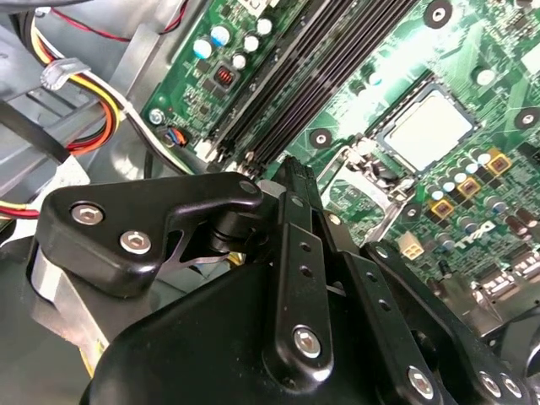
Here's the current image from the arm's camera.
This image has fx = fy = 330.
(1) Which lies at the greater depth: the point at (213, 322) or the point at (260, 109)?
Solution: the point at (260, 109)
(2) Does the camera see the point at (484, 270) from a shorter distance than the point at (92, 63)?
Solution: no
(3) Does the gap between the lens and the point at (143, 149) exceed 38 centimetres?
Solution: no
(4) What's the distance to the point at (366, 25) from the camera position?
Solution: 14.5 centimetres
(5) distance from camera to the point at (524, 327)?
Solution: 17.5 centimetres
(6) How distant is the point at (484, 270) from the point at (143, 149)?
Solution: 23.7 centimetres
